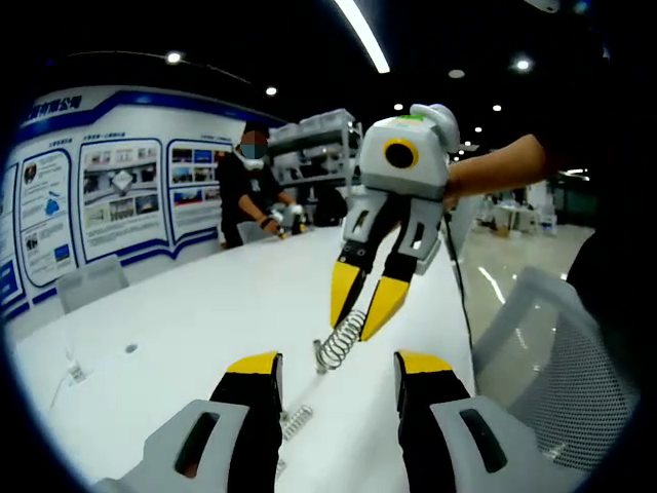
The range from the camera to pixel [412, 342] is 1 foot.
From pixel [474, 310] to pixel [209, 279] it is 7 feet.
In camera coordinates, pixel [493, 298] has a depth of 6 feet.
